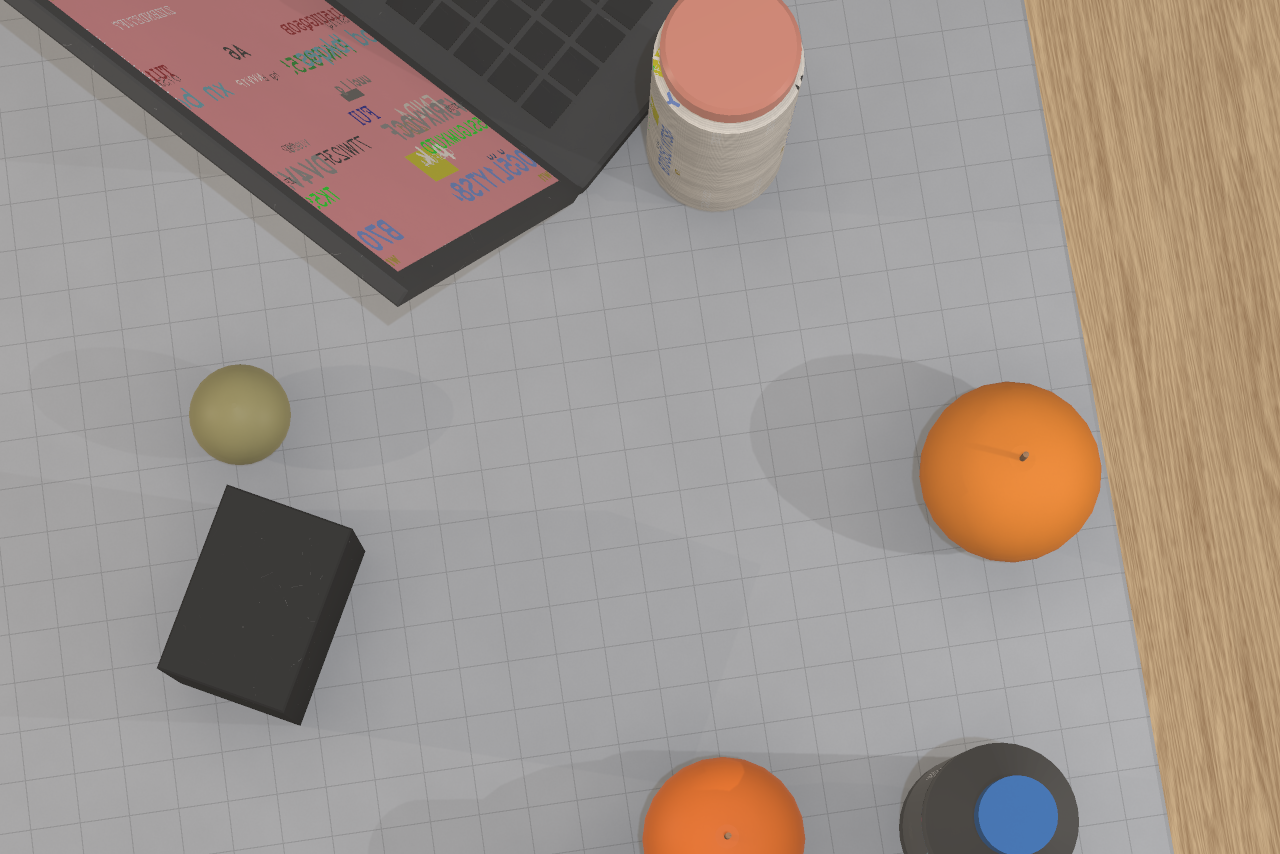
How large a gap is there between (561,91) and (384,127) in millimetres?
107

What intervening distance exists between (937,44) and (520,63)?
186 mm

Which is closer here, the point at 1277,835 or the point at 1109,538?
the point at 1109,538

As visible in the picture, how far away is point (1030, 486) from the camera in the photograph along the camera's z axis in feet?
3.89

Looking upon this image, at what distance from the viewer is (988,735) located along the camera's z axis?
1237 millimetres

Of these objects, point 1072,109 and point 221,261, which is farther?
point 1072,109

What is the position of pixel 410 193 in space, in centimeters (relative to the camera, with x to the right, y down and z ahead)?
(-9.1, -9.3, 115.5)

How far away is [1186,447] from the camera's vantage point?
81.17 inches

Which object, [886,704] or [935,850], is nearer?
[935,850]

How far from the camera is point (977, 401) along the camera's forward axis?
1203mm

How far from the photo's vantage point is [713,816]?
116.8 cm

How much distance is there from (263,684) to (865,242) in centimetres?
32.9

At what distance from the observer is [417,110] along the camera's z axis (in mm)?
1227

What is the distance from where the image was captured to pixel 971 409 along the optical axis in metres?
1.20

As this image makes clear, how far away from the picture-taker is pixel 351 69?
122.2 cm

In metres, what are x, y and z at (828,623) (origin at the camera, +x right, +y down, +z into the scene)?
(0.081, 0.084, 1.244)

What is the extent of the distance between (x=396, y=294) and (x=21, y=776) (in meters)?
0.29
